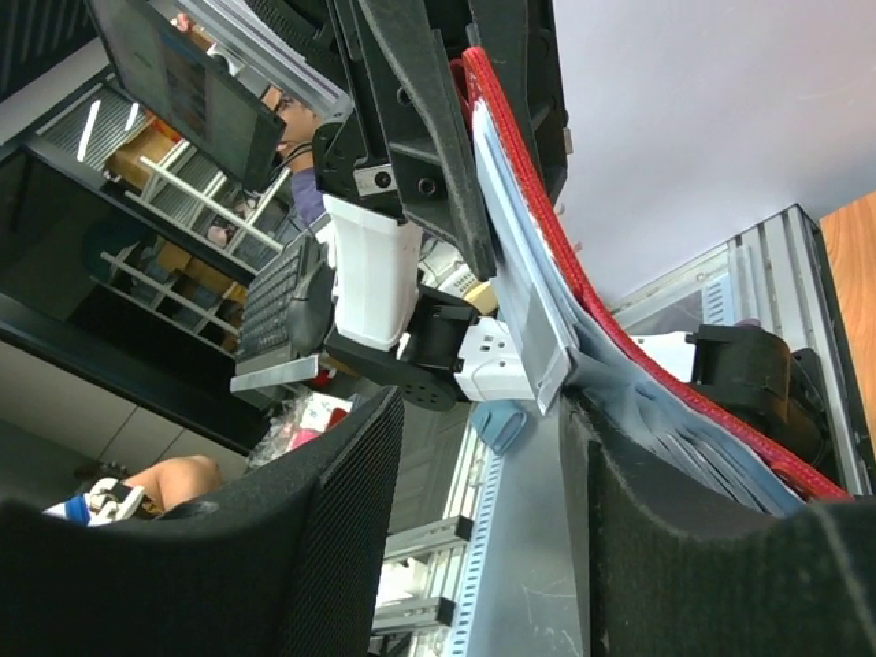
(1) How far would the fingers have to move in a straight line to touch the red cover near column 487, row 85 (centimeters)? Reply in plain English.
Solution: Distance from the fingertips to the red cover near column 487, row 85: 7.5 centimeters.
